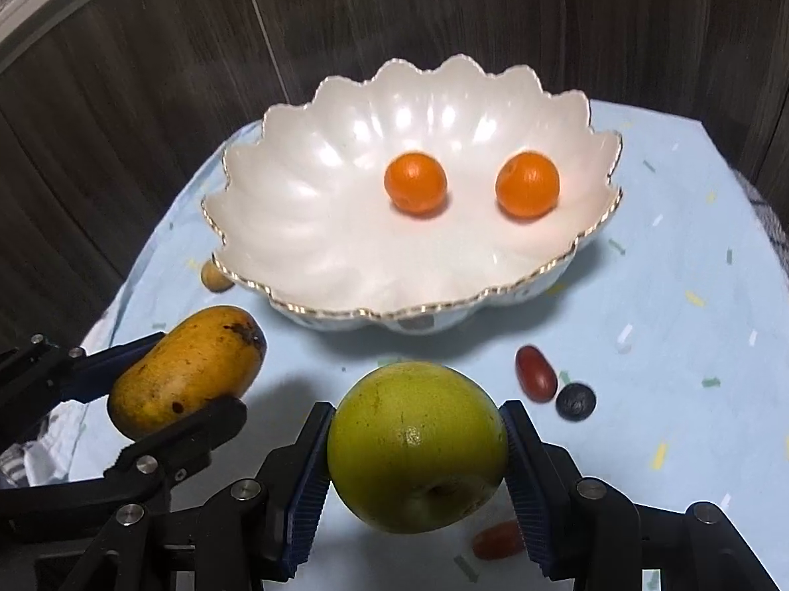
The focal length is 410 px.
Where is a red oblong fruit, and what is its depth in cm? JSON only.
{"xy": [537, 378], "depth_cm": 20.4}
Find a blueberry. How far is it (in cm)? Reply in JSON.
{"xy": [574, 405], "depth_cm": 19.4}
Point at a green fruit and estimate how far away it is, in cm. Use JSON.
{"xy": [416, 450], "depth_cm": 8.6}
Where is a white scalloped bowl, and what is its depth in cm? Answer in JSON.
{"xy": [309, 226], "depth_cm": 30.4}
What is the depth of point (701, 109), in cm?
34.7
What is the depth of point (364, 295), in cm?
25.7
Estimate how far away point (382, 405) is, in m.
0.093
